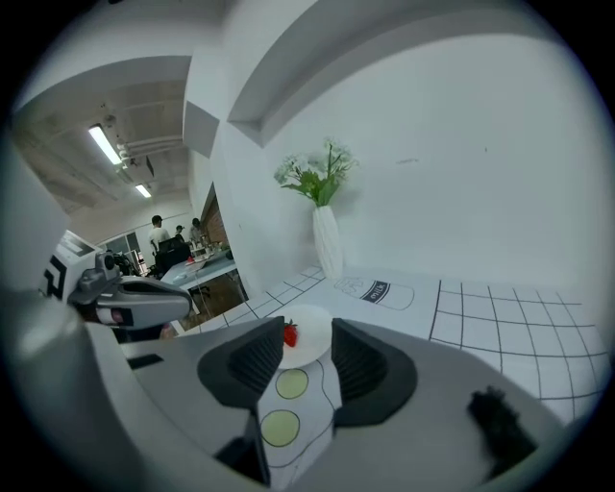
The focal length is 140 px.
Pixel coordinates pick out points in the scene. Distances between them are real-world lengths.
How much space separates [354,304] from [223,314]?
0.339 m

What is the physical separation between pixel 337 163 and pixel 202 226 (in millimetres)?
4221

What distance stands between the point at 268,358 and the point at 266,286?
66.0 centimetres

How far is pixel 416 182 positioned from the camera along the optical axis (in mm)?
272

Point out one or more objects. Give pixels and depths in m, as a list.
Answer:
- strawberry (289, 335): 0.221 m

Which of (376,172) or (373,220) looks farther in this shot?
(373,220)

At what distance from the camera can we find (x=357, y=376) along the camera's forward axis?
0.221 ft

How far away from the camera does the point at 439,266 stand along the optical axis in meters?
0.282

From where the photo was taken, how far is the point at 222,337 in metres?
0.061

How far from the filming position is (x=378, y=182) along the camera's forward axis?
337 mm

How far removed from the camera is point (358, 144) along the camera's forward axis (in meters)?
0.334

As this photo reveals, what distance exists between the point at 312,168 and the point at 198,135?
0.829 meters

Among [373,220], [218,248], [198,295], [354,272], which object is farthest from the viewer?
[198,295]

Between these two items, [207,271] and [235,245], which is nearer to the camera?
[235,245]

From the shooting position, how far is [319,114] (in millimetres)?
375

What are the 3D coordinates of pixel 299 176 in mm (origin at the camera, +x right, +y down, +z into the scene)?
(-25, -164, 329)

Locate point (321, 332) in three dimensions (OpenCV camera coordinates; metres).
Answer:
(0.021, 0.156, 0.232)

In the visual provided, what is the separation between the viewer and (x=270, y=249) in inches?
27.39
